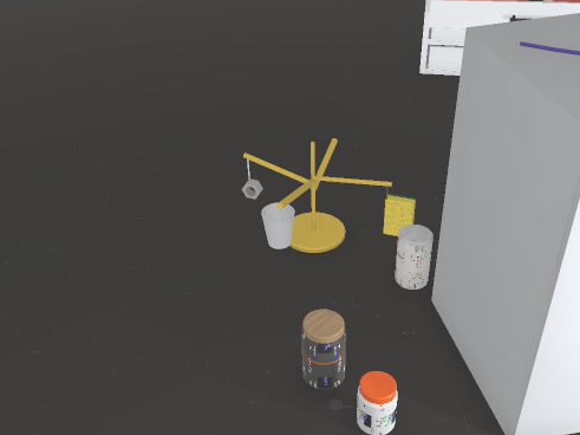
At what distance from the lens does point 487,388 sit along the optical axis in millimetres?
1106

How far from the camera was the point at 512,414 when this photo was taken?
1.03 metres

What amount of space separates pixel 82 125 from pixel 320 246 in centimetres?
96.8

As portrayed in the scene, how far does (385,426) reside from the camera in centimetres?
104.6

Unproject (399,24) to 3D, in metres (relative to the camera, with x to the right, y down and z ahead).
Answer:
(0.422, -0.747, 2.569)

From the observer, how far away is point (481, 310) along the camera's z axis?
1085 mm

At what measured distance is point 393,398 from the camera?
3.370ft

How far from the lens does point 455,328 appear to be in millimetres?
1209

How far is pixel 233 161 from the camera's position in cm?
178.1

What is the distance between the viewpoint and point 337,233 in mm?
1479

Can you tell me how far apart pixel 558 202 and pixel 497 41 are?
268 mm

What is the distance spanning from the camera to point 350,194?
5.346 ft

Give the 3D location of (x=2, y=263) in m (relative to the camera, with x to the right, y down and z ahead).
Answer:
(-0.660, 0.104, 1.453)

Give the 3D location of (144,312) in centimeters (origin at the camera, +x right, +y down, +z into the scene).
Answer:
(-29.6, 19.4, 130.8)
